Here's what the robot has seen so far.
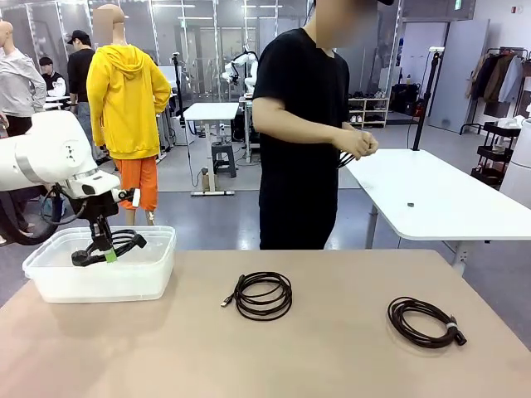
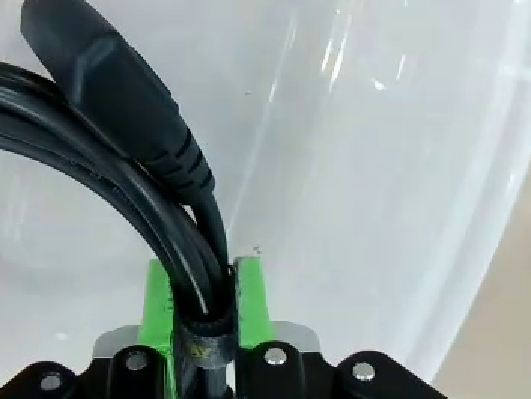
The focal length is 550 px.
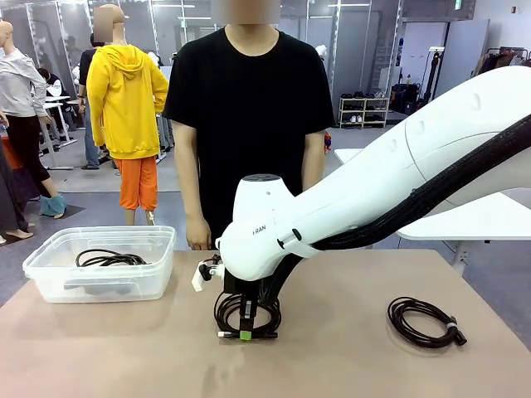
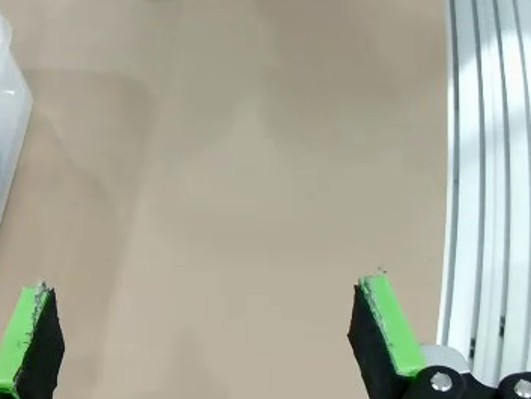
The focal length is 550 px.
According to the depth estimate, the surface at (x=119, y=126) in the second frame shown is 10.8 centimeters from the camera.
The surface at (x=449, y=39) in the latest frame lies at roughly 45.2 centimeters from the camera.
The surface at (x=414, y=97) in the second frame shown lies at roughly 25.3 centimeters from the camera.
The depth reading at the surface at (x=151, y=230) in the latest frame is 40.4 centimeters.
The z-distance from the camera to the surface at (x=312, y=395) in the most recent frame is 35.6 centimeters.
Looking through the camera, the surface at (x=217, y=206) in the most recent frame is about 40.8 centimeters away.
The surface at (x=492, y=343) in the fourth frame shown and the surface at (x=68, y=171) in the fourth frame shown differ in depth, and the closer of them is the surface at (x=68, y=171) in the fourth frame shown.
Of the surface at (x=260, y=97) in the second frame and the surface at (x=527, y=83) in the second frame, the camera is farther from the surface at (x=260, y=97) in the second frame.
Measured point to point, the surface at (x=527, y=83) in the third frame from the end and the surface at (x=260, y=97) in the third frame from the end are 11.9 centimeters apart.
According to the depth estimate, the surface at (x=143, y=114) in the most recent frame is 44.0 centimeters from the camera.
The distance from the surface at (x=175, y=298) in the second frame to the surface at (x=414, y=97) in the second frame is 16.9 centimeters.
